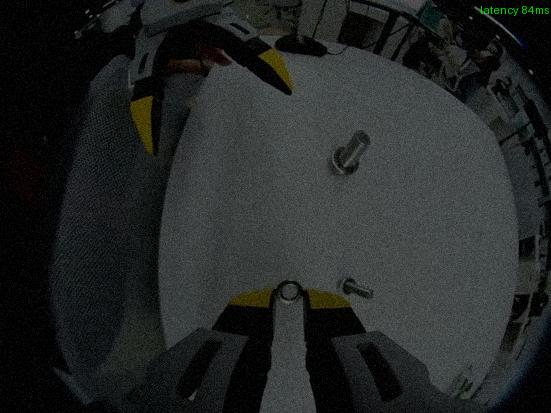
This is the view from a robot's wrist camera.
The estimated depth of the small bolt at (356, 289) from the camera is 0.149 m.
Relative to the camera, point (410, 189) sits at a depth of 0.215 m.
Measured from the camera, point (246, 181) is 0.206 m away.
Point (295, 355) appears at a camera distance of 0.165 m.
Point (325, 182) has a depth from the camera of 0.210 m.
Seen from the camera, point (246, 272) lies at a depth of 0.185 m.
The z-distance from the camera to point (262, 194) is 0.204 m.
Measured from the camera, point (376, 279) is 0.188 m away.
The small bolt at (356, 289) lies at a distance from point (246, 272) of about 0.113 m.
